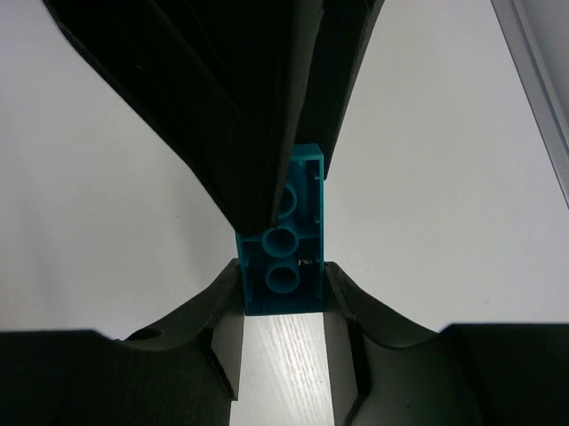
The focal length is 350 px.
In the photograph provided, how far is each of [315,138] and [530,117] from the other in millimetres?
428

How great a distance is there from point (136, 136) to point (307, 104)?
310mm

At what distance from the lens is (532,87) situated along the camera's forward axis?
0.439m

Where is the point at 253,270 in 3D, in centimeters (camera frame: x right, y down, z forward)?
(-1.4, 2.0, 13.3)

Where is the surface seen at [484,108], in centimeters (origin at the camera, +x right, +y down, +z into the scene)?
(24.0, -13.5, 42.8)

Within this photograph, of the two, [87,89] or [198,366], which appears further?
[87,89]

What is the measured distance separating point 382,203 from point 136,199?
0.896 feet

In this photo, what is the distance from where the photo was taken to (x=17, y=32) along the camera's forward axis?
376mm

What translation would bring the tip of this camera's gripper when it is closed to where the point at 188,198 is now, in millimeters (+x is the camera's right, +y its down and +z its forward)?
(-109, -42, 231)

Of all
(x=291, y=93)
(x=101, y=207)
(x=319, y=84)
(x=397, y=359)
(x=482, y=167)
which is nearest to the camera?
(x=397, y=359)

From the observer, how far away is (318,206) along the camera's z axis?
0.397 feet

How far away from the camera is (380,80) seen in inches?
16.41

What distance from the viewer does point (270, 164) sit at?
0.091 m

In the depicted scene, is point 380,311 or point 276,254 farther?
point 276,254

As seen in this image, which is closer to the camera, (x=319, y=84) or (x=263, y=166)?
(x=263, y=166)

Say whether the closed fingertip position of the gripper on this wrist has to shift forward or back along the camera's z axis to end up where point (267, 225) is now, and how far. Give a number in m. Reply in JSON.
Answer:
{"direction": "back", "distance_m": 0.045}

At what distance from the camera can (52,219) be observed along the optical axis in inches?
14.29

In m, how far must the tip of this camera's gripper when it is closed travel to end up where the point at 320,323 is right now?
0.256

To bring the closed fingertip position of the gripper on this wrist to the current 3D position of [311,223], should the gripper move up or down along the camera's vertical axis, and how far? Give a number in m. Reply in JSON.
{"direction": "up", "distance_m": 0.019}

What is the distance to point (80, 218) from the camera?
0.366 m

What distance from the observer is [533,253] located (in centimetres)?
41.8

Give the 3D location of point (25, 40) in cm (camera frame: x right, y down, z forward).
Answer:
(-28.9, -19.3, 37.6)

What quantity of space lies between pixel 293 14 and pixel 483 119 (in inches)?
17.27

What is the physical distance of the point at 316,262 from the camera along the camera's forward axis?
131 millimetres

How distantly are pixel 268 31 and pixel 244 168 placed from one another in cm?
3.5

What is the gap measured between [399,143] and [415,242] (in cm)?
11.8

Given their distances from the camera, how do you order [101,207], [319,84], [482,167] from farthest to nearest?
1. [482,167]
2. [101,207]
3. [319,84]
